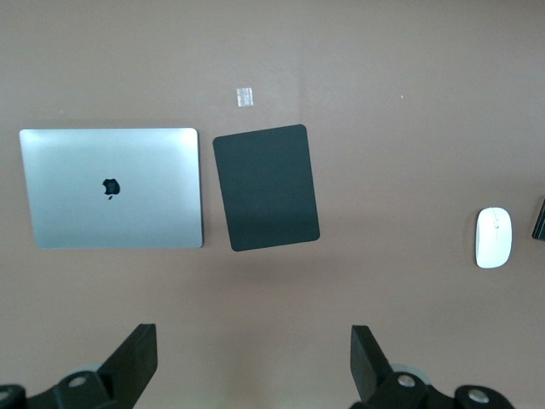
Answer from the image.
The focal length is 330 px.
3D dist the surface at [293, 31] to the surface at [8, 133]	518 millimetres
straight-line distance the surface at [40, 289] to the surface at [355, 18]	744 millimetres
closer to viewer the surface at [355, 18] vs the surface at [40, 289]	the surface at [355, 18]
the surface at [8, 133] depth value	567 millimetres
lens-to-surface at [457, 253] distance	609 millimetres
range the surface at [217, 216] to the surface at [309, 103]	253 millimetres
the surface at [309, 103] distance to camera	560 millimetres
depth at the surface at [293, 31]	539 millimetres
